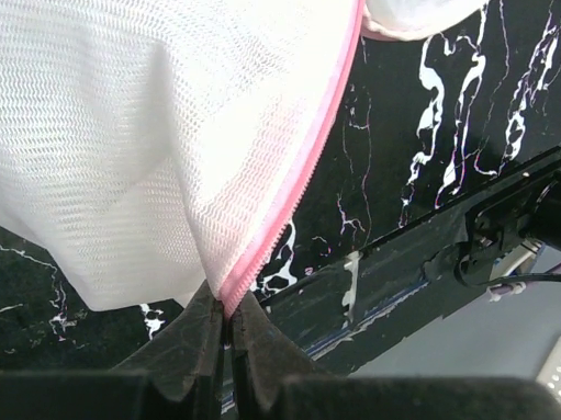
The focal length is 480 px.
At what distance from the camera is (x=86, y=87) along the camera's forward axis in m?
0.115

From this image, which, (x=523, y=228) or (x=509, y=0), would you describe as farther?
(x=523, y=228)

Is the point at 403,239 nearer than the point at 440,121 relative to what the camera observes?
No

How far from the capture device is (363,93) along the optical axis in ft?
0.926

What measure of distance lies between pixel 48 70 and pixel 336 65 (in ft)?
0.233

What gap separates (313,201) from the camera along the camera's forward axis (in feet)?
0.966

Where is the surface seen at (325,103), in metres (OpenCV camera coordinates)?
(0.010, -0.025, 0.116)

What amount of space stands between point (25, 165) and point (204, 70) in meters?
0.058

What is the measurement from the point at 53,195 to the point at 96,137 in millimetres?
23

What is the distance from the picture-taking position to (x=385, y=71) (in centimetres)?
28.6

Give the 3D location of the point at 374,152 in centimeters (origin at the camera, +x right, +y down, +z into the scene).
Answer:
(5.9, -3.6, 30.9)

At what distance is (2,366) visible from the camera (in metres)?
0.213

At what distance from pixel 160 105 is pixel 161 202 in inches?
1.38

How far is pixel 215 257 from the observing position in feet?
0.372

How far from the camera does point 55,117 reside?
0.394 feet

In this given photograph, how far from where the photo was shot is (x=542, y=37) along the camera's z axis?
366mm
